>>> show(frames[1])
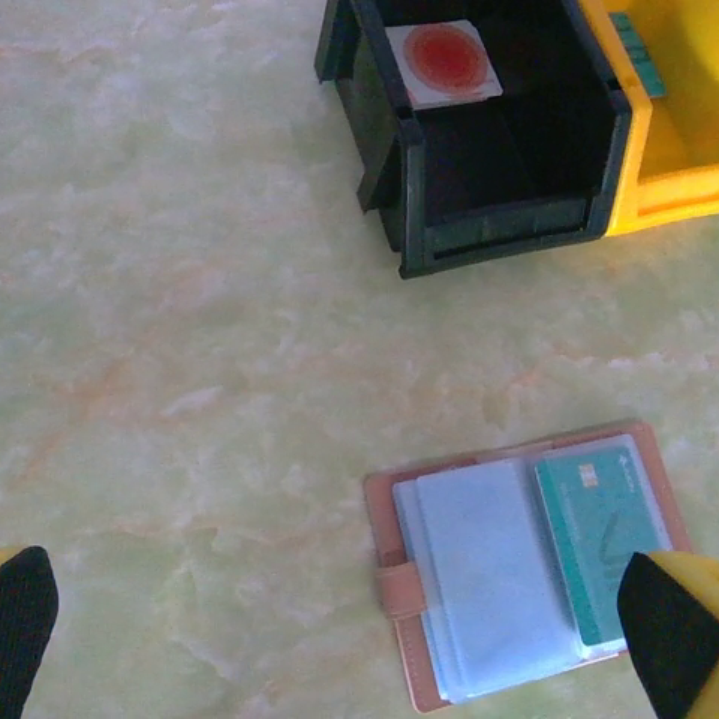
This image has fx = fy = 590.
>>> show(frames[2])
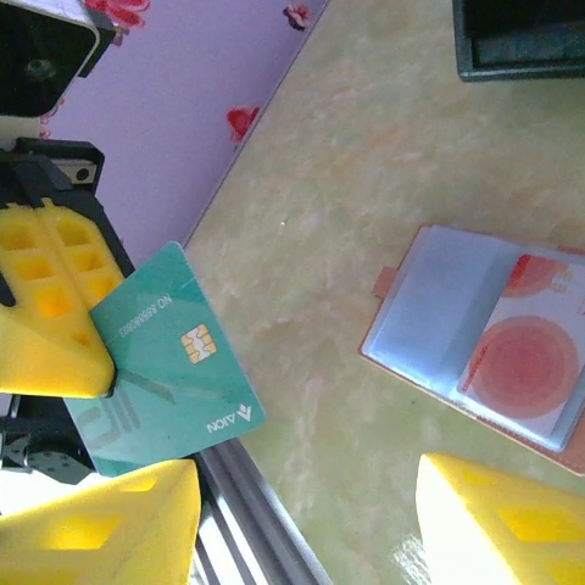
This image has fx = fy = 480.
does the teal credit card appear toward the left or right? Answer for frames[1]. Right
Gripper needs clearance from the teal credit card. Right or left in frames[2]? Right
